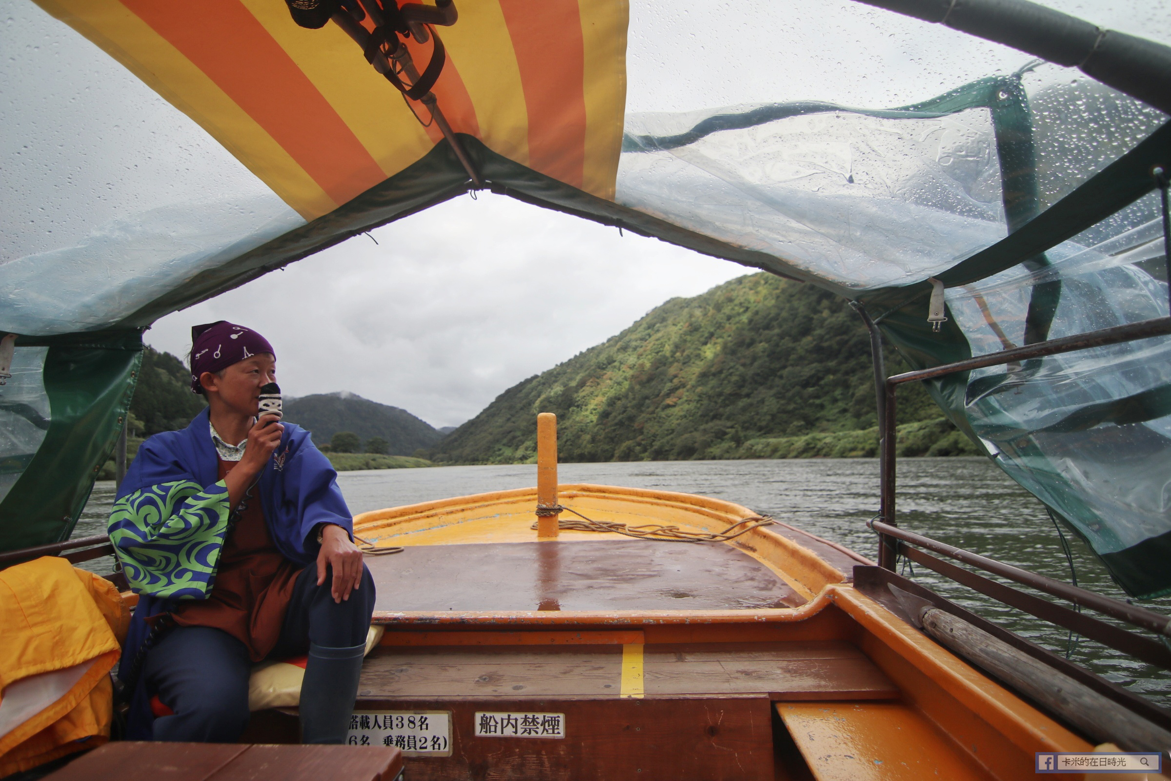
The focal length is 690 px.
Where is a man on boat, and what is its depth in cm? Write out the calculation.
Location: (235, 560)
Edge pixels: (229, 324), (239, 735)
Apparent size = sqrt((239 - 229)^2 + (735 - 324)^2) = 411 px
Physical size: about 93.3 cm
Depth = focal length * physical size / apparent size = 690 * 93.3 / 411 = 156.6 cm
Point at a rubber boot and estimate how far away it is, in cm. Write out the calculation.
Location: (329, 692)
Edge pixels: (319, 743), (340, 647)
Apparent size = sqrt((340 - 319)^2 + (743 - 647)^2) = 98 px
Physical size: about 21.4 cm
Depth = focal length * physical size / apparent size = 690 * 21.4 / 98 = 150.7 cm
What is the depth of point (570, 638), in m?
2.017
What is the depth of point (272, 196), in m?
2.162
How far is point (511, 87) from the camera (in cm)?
203.4
